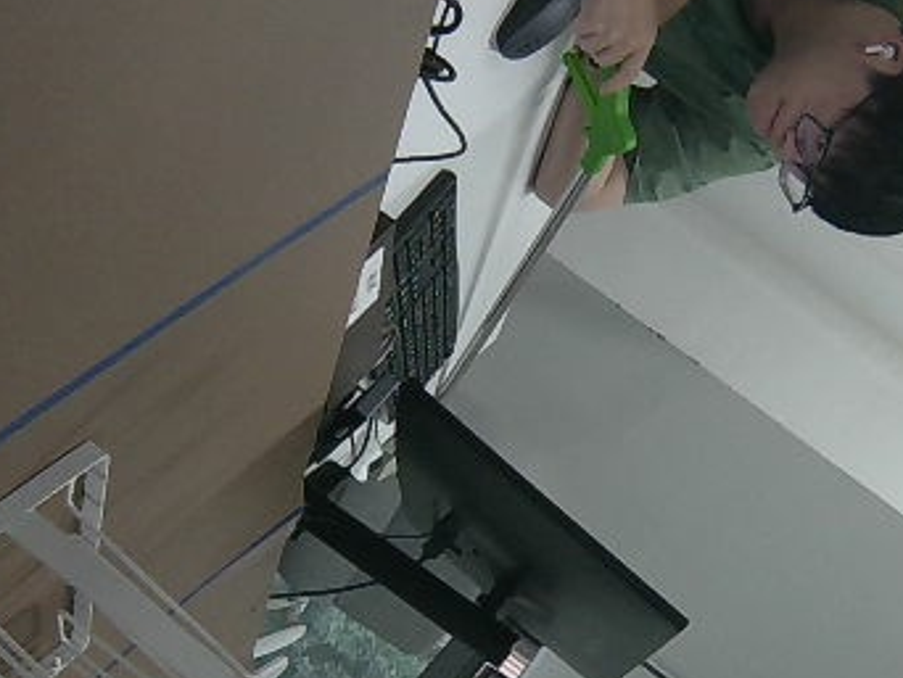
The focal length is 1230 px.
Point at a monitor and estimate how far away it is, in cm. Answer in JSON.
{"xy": [550, 584], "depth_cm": 117.5}
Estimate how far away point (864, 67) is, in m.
1.238
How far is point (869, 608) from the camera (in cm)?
259.0
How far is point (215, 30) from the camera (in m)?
0.535
